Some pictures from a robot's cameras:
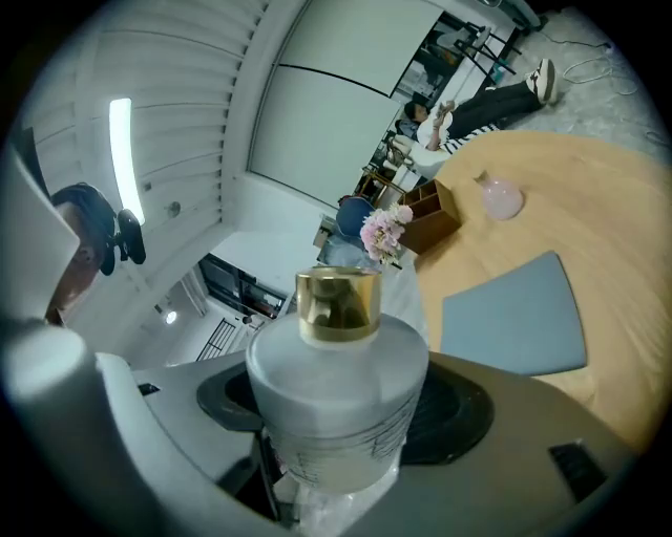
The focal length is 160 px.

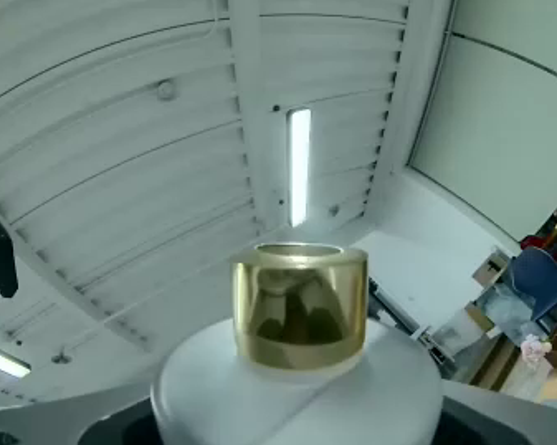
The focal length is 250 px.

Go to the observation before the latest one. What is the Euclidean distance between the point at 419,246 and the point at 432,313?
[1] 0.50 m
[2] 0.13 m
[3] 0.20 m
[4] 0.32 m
[3]
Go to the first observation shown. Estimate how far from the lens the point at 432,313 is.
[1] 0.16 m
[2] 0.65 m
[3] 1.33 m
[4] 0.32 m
[4]
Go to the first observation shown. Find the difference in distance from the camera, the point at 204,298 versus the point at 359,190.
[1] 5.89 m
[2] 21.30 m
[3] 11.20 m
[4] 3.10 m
[4]
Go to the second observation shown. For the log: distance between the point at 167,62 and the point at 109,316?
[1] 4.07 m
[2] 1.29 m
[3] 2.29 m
[3]
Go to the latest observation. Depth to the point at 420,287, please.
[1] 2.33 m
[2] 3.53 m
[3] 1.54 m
[2]
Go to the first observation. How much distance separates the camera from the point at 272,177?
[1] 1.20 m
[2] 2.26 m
[2]
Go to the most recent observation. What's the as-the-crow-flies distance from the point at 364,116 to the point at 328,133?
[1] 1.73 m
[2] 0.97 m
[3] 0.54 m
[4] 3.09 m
[3]
